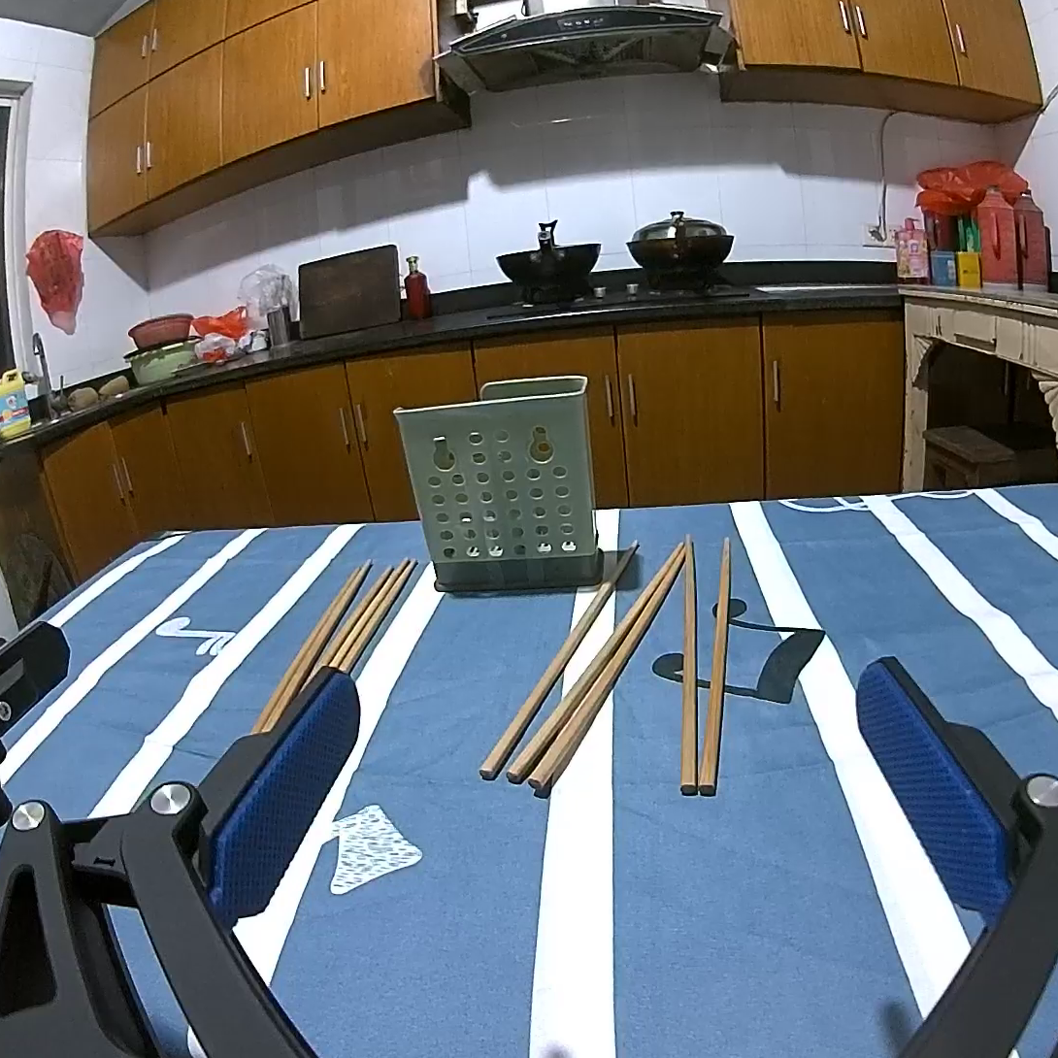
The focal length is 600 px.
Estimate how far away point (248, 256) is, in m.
1.976
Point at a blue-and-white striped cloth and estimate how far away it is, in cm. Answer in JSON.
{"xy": [478, 950], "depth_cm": 17.2}
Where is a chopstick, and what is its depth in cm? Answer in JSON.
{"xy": [500, 753], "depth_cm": 27.2}
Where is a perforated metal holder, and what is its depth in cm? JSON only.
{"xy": [500, 468], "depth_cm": 40.8}
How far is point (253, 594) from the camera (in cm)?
45.5
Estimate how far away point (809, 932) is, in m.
0.168
